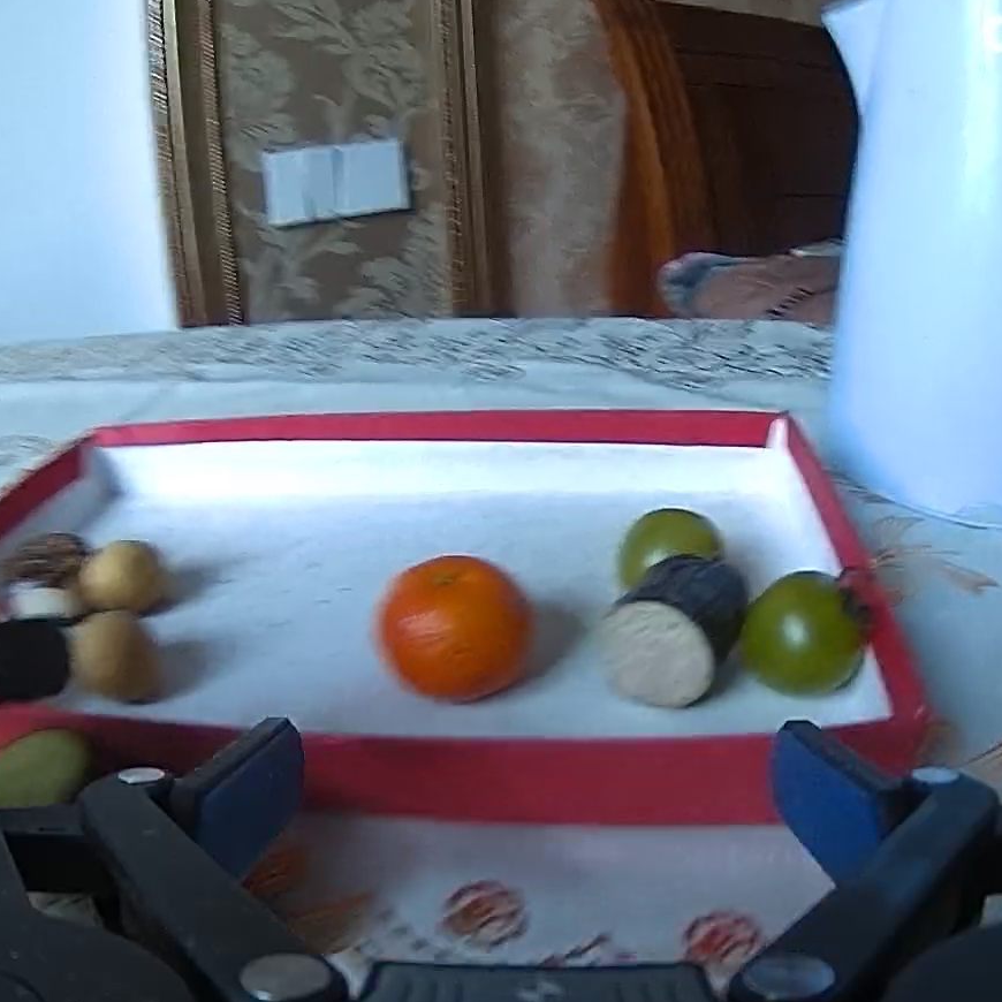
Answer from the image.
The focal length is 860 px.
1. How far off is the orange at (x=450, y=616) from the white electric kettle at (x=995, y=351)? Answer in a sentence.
The distance is about 24.2 centimeters.
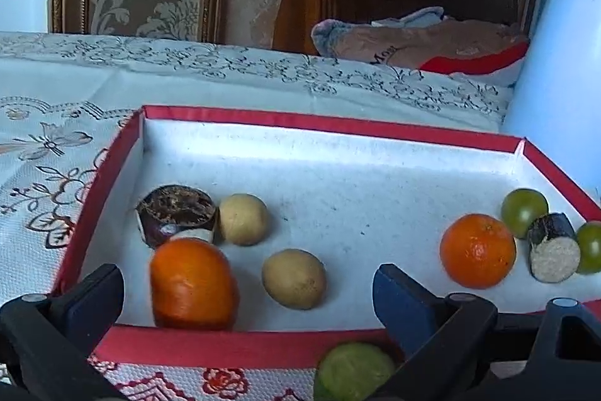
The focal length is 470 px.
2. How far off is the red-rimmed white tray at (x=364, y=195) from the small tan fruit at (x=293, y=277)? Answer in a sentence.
The distance is about 12.6 centimeters.
